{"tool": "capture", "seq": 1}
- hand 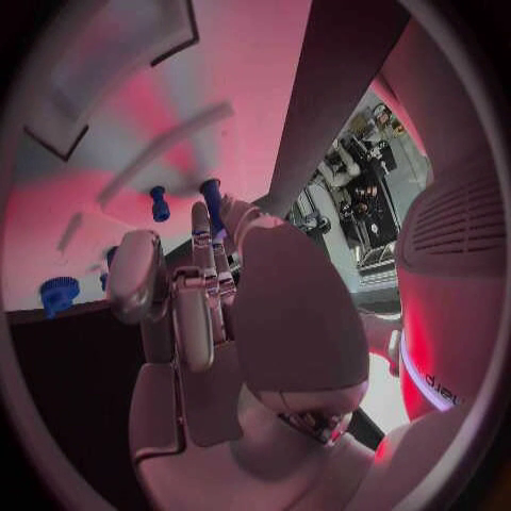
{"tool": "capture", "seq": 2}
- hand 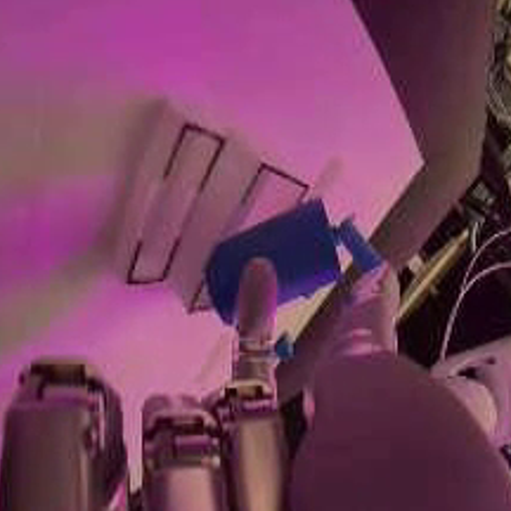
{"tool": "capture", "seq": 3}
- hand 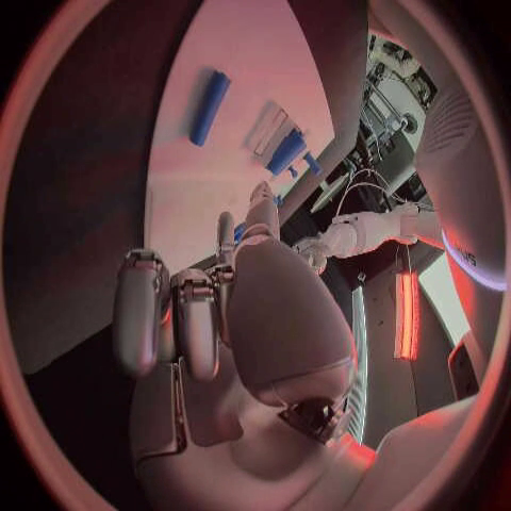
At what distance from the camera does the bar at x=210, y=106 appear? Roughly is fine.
0.08 m, roughly.
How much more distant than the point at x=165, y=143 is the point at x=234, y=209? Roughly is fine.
Just about 0.18 m.
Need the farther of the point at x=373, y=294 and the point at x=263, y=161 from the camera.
I think the point at x=373, y=294.
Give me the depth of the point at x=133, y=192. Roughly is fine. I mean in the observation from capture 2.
Depth: 0.11 m.
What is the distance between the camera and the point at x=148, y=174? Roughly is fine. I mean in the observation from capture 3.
Its depth is about 0.10 m.
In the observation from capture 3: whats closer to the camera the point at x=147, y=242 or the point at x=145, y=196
Pretty sure it's the point at x=145, y=196.
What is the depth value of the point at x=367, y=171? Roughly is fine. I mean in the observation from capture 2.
Looks like 0.23 m.
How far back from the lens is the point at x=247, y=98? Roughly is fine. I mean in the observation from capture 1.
The depth is 0.07 m.
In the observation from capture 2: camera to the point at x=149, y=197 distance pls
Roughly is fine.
It's 0.11 m away.
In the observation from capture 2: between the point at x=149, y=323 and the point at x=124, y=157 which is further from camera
It would be the point at x=149, y=323.
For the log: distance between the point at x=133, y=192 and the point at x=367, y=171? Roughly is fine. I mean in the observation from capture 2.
I'd say 0.17 m.
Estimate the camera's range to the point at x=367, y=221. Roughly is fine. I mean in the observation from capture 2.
Maybe 0.29 m.
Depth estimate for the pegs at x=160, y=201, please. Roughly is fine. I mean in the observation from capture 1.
It's roughly 0.09 m from the lens.
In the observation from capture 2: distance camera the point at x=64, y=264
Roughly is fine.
It's roughly 0.11 m from the lens.
